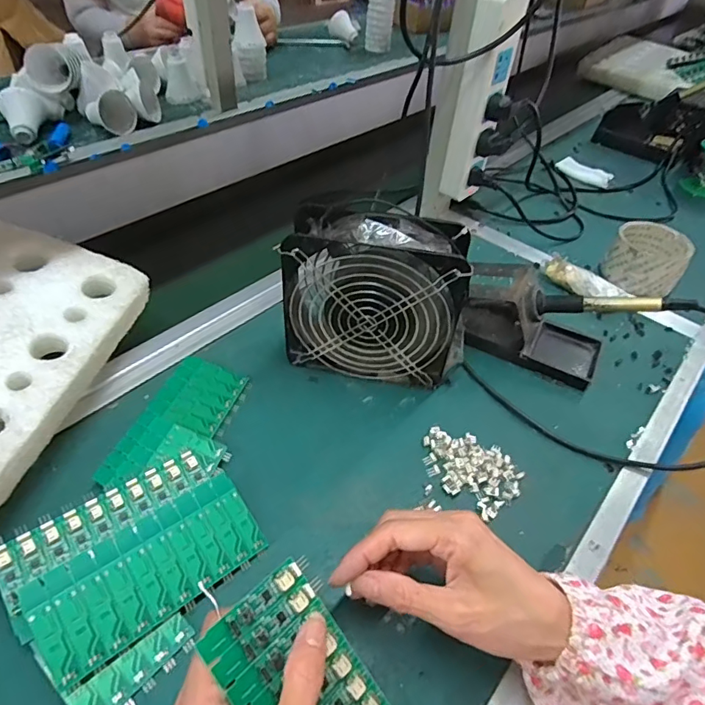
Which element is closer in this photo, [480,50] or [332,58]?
[480,50]

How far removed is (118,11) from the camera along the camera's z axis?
1327 mm

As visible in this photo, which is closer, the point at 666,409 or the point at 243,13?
the point at 666,409

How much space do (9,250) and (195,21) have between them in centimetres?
63.6

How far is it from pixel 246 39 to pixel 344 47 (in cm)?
34.0

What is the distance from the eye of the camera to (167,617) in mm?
302

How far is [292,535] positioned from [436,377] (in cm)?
19.2

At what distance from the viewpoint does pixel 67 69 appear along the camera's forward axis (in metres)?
0.814

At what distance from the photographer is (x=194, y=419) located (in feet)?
1.349

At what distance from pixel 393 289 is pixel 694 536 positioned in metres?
1.268

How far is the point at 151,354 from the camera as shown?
480 millimetres

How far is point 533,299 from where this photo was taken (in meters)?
0.463

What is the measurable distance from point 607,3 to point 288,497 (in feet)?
8.213

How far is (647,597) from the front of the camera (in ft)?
1.018

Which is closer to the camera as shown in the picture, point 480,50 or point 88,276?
point 88,276

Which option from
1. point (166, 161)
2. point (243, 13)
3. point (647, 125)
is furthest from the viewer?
point (243, 13)

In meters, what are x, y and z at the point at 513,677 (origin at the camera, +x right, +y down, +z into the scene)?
(0.099, 0.200, 0.296)

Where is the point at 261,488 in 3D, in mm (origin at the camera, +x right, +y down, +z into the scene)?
(-72, 109, 384)

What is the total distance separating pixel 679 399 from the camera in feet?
1.540

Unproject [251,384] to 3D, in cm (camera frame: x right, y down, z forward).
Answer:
(-9.5, 3.0, 45.1)

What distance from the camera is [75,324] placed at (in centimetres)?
39.3

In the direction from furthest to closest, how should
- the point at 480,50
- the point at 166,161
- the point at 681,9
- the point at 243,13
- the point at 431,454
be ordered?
the point at 681,9 → the point at 243,13 → the point at 166,161 → the point at 480,50 → the point at 431,454

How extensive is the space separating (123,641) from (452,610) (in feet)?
0.643
